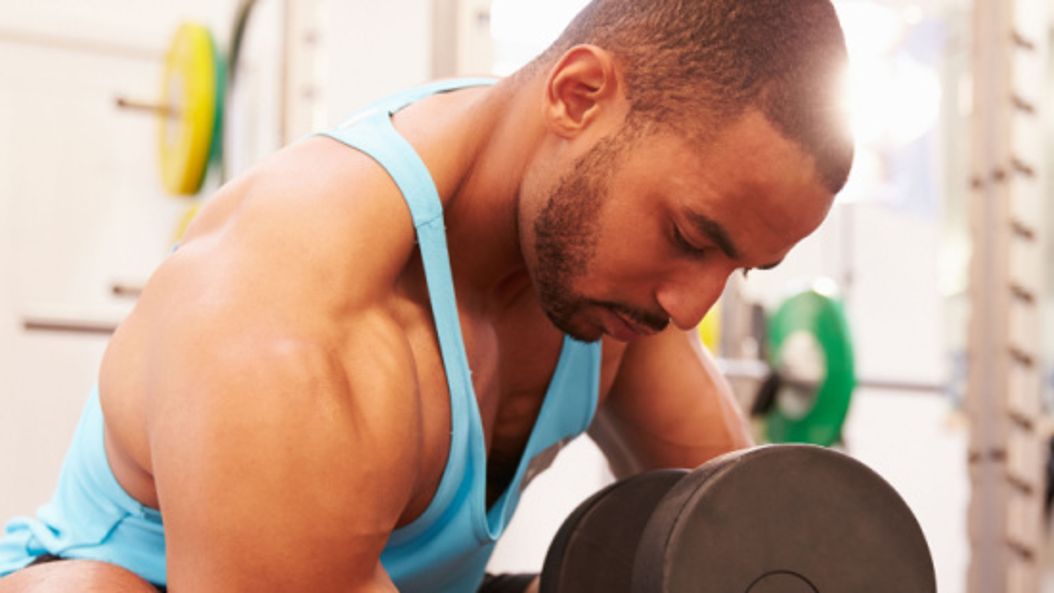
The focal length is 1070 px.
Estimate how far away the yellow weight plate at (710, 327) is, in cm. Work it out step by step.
Opposite edges: (719, 300), (716, 354)
Actual size ≈ 13.3 cm
Apparent size = √((719 − 716)² + (354 − 300)²) = 54 px
Distance from the camera = focal length × actual size ÷ apparent size = 1070 × 13.3 ÷ 54 = 263.5 cm
